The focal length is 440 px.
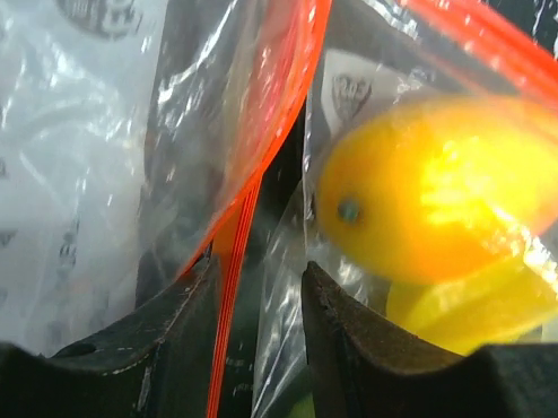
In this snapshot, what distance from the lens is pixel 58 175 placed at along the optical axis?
4.58 inches

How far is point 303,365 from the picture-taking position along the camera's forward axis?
17.7 cm

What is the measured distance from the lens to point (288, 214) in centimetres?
16.1

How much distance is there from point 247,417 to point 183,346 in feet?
0.327

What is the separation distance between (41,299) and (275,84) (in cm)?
9.4

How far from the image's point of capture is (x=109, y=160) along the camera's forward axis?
0.404ft

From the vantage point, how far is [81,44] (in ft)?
0.370

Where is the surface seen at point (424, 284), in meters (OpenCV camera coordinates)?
(0.050, 0.026, 0.154)

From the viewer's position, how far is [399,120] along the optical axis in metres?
0.142

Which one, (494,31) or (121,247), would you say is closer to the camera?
(121,247)

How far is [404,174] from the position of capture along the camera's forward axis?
0.138 m

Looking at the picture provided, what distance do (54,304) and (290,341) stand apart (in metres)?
0.088

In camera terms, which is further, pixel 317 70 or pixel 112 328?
pixel 317 70

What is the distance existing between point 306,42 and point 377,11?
38 mm

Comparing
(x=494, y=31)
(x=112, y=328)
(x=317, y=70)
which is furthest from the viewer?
(x=494, y=31)

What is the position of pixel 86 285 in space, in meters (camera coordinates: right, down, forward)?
(-0.057, 0.022, 0.127)

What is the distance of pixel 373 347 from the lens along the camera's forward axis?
7.7 centimetres
